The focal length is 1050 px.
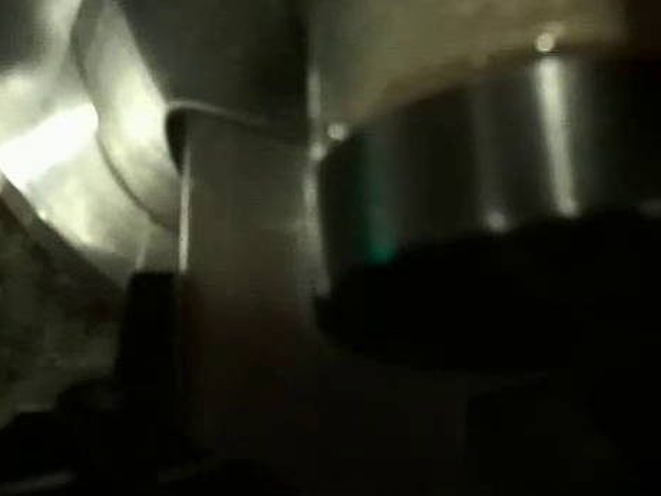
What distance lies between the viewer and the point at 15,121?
19.4cm

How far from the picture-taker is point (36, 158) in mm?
193

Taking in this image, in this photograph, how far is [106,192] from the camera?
19.0cm

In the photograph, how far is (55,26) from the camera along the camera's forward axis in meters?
0.194

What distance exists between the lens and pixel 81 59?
0.186 m

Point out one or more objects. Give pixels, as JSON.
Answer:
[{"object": "glass jar", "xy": [538, 148]}, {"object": "smooth grey strip", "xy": [254, 231]}]

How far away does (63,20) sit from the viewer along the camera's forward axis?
0.634ft

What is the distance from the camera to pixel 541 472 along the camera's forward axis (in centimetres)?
23.3
